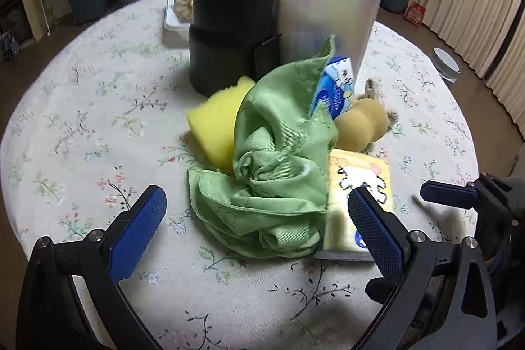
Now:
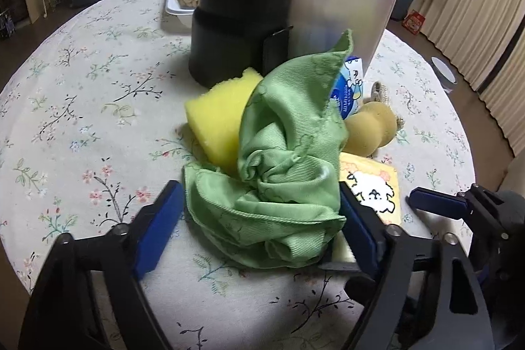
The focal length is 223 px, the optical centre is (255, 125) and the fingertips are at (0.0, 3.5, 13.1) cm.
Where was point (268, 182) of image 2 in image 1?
[257, 180]
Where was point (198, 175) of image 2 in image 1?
[200, 175]
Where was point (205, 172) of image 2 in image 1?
[207, 172]
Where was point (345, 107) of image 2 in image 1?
[337, 105]
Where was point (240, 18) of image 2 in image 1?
[230, 32]
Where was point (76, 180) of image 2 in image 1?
[92, 187]
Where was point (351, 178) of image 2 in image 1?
[341, 172]
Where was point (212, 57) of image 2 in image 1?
[208, 68]
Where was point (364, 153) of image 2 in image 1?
[356, 148]
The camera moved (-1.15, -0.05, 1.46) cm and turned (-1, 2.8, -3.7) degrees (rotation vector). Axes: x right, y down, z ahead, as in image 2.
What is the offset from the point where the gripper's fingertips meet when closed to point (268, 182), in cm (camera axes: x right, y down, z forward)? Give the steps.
In image 1: (257, 180)
Lens distortion: small
With the camera's turn undone = (257, 180) rotated by (1, -2.8, 3.7) degrees = (243, 176)
Disparity in x = 243 − 268 = -25 px
Pixels from centre = 243 − 255 = -12 px
Depth = (focal length × move right − pixels from centre × move ahead) ÷ disparity = (223 × (-1.15) − (-12) × 1.46) ÷ (-25) = (-256.45 − (-17.52)) ÷ (-25) = -238.93 ÷ (-25) = 9.6 cm
Right of the camera = (x − centre x) × depth ÷ focal length = (268 − 255) × 9.6 ÷ 223 = 0.6 cm
Down from the camera = (y − centre y) × depth ÷ focal length = (182 − 125) × 9.6 ÷ 223 = 2.5 cm
Offset = (right, down, depth) − fingertips = (0.6, 2.5, 9.6) − (0.0, 3.5, 13.1) = (0.6, -1.0, -3.5) cm
Is that point where the fingertips would close? no
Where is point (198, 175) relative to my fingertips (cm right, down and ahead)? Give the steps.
In image 1: (200, 175)
Lens distortion: small
With the camera's turn undone = (200, 175) rotated by (1, -2.8, 3.7) degrees = (185, 168)
Disparity in x = 185 − 198 = -13 px
Pixels from centre = 185 − 255 = -70 px
Depth = (focal length × move right − pixels from centre × move ahead) ÷ disparity = (223 × (-1.15) − (-70) × 1.46) ÷ (-13) = (-256.45 − (-102.2)) ÷ (-13) = -154.25 ÷ (-13) = 11.9 cm
Right of the camera ≈ -3.2 cm
Down from the camera ≈ 2.7 cm
Offset = (right, down, depth) − fingertips = (-3.2, 2.7, 11.9) − (0.0, 3.5, 13.1) = (-3.2, -0.8, -1.2) cm
Is that point where the fingertips would close? maybe
